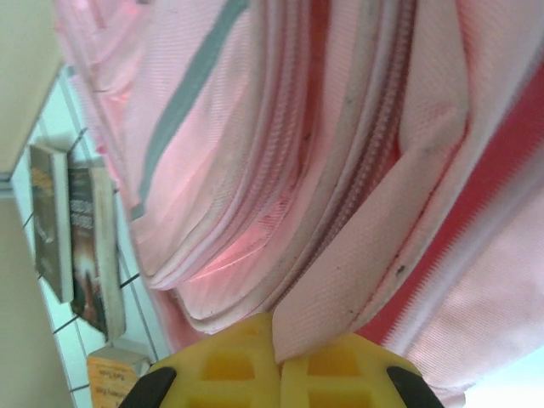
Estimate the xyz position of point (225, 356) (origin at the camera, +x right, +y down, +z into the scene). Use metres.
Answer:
(-0.010, 0.031, 0.070)

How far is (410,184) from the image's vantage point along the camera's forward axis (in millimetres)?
73

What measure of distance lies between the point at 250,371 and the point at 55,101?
1.745ft

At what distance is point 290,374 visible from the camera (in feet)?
0.20

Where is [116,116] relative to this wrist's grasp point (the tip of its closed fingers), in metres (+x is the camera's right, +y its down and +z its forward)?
(-0.138, -0.114, 0.198)

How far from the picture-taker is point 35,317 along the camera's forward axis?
61.0 cm

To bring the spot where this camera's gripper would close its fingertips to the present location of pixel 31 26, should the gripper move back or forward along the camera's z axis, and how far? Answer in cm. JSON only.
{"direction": "forward", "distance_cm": 31.6}

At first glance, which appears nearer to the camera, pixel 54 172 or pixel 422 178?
pixel 422 178

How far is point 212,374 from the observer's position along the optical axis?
0.224 feet

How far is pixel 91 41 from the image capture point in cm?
28.9

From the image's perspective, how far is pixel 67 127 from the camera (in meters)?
0.45

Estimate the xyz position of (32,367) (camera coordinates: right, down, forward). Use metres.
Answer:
(-0.417, 0.279, 0.580)

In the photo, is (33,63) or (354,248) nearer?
(354,248)

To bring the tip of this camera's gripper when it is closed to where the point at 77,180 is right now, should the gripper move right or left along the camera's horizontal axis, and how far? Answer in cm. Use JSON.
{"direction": "left", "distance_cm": 24.9}

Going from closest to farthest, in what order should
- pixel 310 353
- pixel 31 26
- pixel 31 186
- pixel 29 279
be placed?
1. pixel 310 353
2. pixel 31 26
3. pixel 31 186
4. pixel 29 279

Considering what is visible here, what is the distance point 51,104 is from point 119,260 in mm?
259

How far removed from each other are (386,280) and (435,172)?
0.03 meters

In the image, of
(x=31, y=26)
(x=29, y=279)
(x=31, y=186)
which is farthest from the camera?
(x=29, y=279)

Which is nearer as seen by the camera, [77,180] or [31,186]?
[77,180]

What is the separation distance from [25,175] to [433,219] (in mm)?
686

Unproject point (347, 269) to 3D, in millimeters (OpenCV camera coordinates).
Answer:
(16, 13, 70)

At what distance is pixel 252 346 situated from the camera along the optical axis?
7.1 cm

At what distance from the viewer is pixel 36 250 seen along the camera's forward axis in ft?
1.78

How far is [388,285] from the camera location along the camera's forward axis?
0.07 metres

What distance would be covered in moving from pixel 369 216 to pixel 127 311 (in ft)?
1.34

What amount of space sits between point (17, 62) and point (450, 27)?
550 mm

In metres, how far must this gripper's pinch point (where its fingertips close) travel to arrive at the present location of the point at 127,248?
0.34
